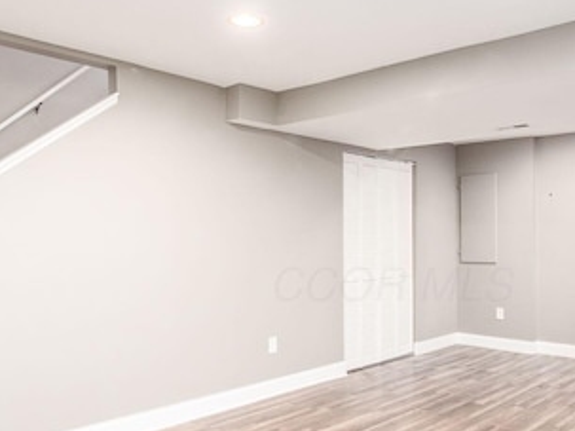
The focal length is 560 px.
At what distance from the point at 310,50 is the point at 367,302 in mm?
2794

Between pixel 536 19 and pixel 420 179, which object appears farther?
pixel 420 179

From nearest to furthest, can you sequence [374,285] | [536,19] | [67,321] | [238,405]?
[536,19] < [67,321] < [238,405] < [374,285]

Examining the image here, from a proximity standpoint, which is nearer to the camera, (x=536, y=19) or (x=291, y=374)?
(x=536, y=19)

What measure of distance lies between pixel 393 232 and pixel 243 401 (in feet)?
8.04

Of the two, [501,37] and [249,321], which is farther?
[249,321]

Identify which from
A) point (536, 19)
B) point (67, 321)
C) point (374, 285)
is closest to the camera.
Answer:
point (536, 19)

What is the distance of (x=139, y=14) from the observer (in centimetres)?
315

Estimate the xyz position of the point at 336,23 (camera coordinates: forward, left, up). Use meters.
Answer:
(3.11, -0.29, 1.00)

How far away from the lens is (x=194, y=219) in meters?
4.26

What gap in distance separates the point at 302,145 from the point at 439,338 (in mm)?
2865

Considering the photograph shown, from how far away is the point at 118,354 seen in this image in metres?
3.84

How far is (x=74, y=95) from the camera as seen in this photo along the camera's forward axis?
4844 mm

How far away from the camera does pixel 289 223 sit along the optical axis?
485cm

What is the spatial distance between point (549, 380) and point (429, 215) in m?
2.35

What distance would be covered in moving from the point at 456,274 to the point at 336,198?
2194mm

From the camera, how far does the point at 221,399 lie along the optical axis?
426 cm

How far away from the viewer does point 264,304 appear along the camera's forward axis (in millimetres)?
4618

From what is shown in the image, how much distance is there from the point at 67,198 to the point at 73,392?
1.18 m

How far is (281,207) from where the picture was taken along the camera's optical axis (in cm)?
481

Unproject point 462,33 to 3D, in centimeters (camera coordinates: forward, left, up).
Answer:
(311, -98, 100)

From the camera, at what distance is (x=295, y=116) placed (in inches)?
175

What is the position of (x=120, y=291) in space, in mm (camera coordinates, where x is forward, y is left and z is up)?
(3884, 1046, -517)
